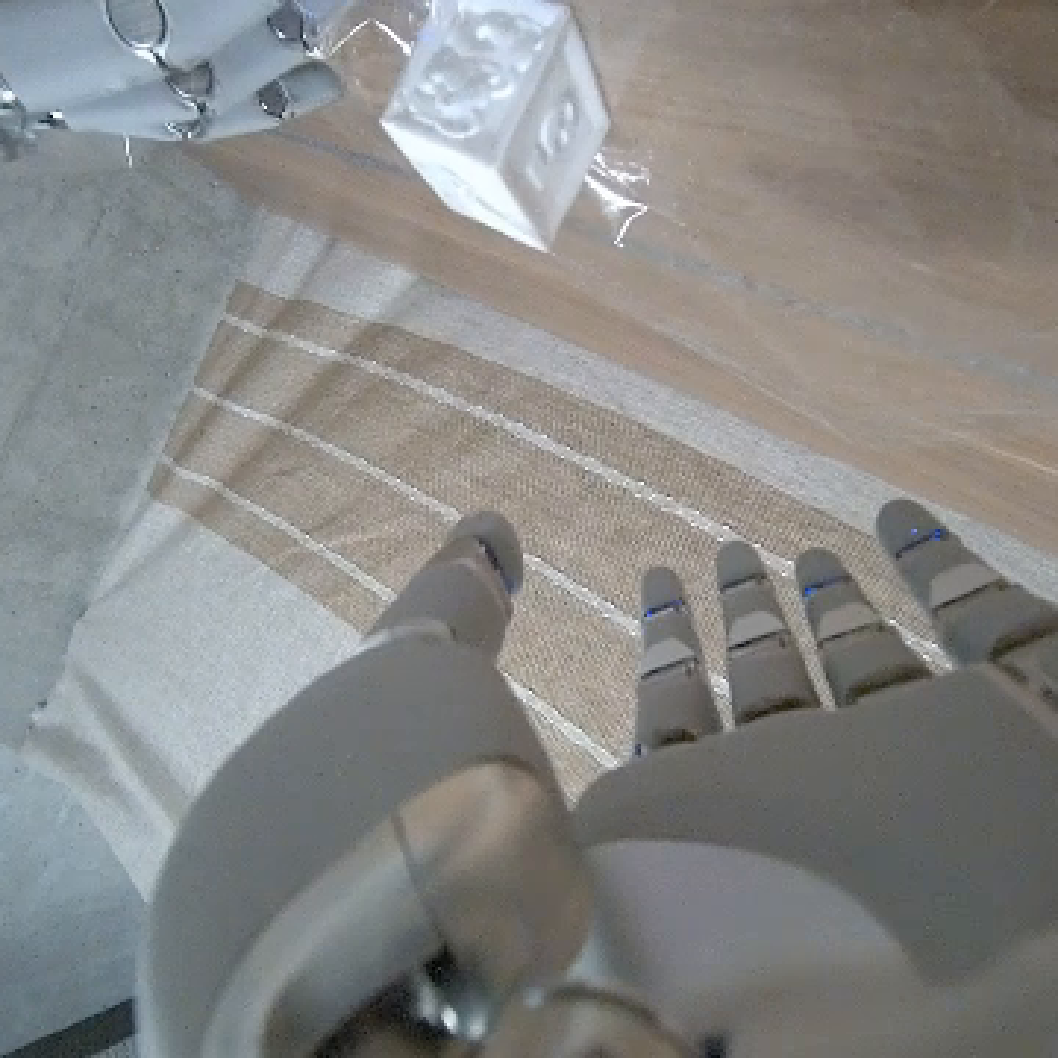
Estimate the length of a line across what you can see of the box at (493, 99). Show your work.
True span ≈ 6.8 cm
Opposite edges: (412, 61), (598, 149)
Span in pixels = sqrt((598 - 412)^2 + (149 - 61)^2) = 206 px
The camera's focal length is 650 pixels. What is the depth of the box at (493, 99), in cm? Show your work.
Depth = focal length * true span / span in pixels = 650 * 6.8 / 206 = 21.5 cm
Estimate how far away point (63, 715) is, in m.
0.980
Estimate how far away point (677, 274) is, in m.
0.371
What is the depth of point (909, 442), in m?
0.406
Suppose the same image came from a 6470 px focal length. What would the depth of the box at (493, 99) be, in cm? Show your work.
Depth = focal length * true span / span in pixels = 6470 * 6.8 / 206 = 213.6 cm
